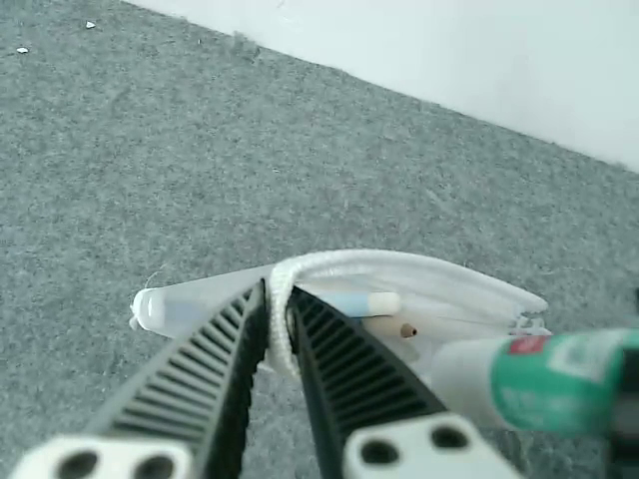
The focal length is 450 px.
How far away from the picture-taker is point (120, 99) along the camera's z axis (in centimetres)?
38.0

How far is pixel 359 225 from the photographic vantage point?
356mm

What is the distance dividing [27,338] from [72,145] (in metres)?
0.154

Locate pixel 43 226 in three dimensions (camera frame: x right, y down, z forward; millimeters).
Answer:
(-197, -13, 324)

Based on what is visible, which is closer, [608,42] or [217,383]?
[217,383]

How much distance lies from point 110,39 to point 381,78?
0.834ft

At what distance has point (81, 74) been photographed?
1.268 feet

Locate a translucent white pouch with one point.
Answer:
[398,274]

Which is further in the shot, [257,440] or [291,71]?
[291,71]

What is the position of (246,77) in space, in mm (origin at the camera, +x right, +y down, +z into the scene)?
(-65, -150, 408)

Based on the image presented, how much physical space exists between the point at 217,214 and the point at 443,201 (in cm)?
18.5

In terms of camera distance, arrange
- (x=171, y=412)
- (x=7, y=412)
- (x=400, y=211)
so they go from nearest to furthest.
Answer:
(x=171, y=412), (x=7, y=412), (x=400, y=211)

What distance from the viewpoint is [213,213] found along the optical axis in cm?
34.5

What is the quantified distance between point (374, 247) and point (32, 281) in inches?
9.54

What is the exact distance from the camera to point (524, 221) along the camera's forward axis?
375mm

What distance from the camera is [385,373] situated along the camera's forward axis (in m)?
0.092

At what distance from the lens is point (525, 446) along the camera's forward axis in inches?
11.88

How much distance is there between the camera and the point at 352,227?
0.354m
